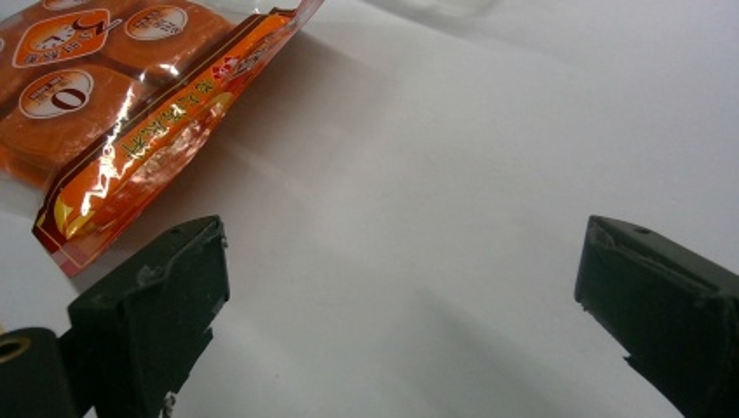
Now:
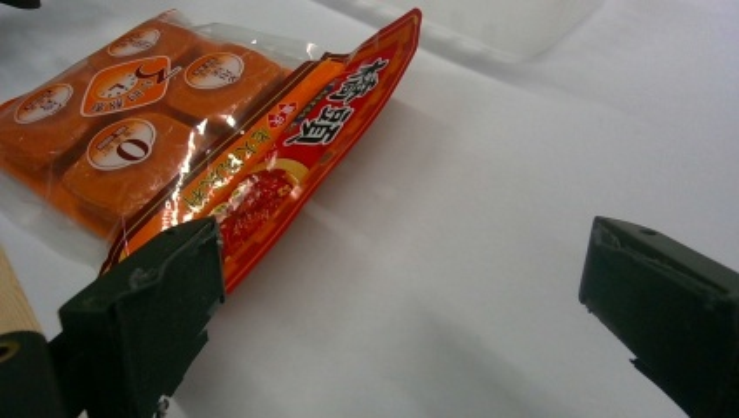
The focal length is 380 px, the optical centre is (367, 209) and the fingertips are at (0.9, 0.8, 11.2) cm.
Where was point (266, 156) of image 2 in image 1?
[209, 106]
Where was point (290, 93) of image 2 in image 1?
[235, 46]
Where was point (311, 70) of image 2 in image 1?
[257, 23]
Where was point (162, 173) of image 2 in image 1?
[101, 121]
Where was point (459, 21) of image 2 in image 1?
out of view
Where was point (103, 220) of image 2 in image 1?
[37, 168]
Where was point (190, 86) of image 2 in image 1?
[131, 37]
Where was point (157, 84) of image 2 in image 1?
[96, 36]
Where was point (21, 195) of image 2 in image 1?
out of view
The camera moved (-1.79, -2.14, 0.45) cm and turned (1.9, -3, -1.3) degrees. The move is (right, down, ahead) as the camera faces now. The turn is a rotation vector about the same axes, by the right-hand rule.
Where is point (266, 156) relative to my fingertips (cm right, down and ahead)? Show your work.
Match in image 1: (209, 106)
Lens distortion: small
With the camera's turn undone = (209, 106) rotated by (-1.9, 3, 1.3) degrees = (235, 118)
Shift in y = 118 − 156 = -38 px
Pixels from centre = 118 − 209 = -91 px
Depth = (focal length × move down − pixels from centre × move ahead) / shift = (380 × (-2.14) − (-91) × 0.45) / (-38) = (-813.2 − (-40.95)) / (-38) = -772.25 / (-38) = 20.3 cm
Right of the camera = (x − centre x) × depth / focal length = (266 − 367) × 20.3 / 380 = -5.4 cm
Down from the camera = (y − centre y) × depth / focal length = (156 − 209) × 20.3 / 380 = -2.8 cm
Offset = (right, down, depth) − fingertips = (-5.4, -2.8, 20.3) − (0.9, 0.8, 11.2) = (-6.3, -3.6, 9.1) cm
Is that point where the fingertips would close? no
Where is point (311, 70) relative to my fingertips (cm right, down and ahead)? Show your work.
Match in image 1: (257, 23)
Lens distortion: small
With the camera's turn undone = (257, 23) rotated by (-1.9, 3, 1.3) degrees = (284, 39)
Shift in y = 39 − 70 = -31 px
Pixels from centre = 39 − 209 = -170 px
Depth = (focal length × move down − pixels from centre × move ahead) / shift = (380 × (-2.14) − (-170) × 0.45) / (-31) = (-813.2 − (-76.5)) / (-31) = -736.7 / (-31) = 23.8 cm
Right of the camera ≈ -3.6 cm
Down from the camera ≈ -8.8 cm
Offset = (right, down, depth) − fingertips = (-3.6, -8.8, 23.8) − (0.9, 0.8, 11.2) = (-4.5, -9.6, 12.6) cm
Is that point where the fingertips would close? no
